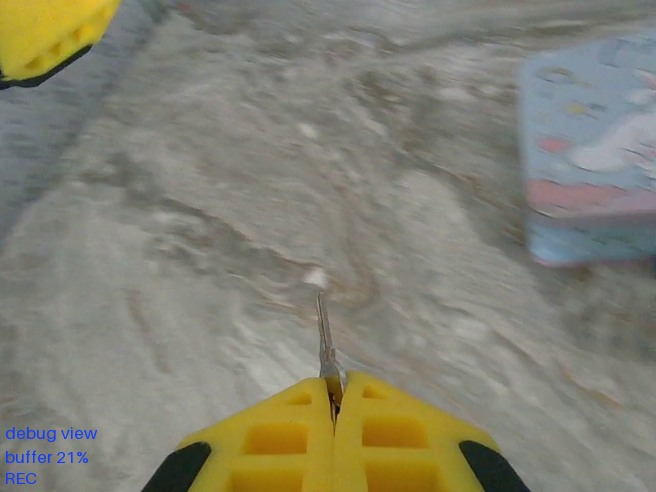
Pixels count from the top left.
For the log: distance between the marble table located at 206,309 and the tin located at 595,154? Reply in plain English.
About 33.0 centimetres apart.
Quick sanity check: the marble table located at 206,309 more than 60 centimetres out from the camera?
nope
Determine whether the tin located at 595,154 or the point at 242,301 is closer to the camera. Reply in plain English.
Looks like the tin located at 595,154.
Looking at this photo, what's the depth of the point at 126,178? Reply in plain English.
It's roughly 53.6 centimetres from the lens.
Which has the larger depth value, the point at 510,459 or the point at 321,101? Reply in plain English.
It's the point at 321,101.
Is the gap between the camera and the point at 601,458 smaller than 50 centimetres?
yep
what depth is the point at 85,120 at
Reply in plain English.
About 66.6 centimetres from the camera.
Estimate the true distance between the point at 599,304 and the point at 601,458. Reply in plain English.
I'd say 9.1 centimetres.
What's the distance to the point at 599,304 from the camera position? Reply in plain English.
25.7 centimetres from the camera.
